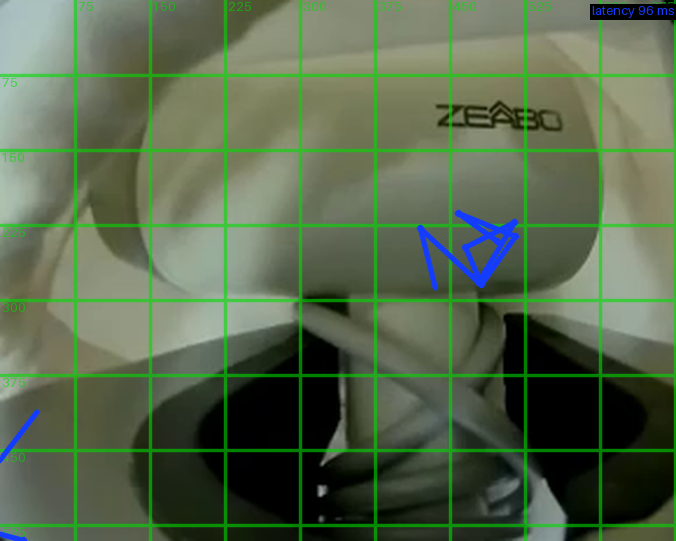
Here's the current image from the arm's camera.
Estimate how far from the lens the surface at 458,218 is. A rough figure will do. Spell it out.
Sixty-seven millimetres

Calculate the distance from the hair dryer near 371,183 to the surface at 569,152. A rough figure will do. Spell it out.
Forty-two millimetres

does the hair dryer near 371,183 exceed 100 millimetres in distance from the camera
No

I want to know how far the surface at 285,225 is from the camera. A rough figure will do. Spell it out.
Seventy-four millimetres

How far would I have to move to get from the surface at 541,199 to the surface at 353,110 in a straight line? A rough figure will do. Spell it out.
Forty-three millimetres

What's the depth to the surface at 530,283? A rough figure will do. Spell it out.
Seventy-three millimetres

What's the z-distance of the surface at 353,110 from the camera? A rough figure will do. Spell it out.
Sixty-four millimetres

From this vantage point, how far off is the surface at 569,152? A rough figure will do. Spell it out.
Fifty-nine millimetres

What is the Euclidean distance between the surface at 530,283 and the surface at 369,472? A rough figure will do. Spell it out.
Fifty-seven millimetres

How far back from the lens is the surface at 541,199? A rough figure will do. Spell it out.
Sixty-two millimetres

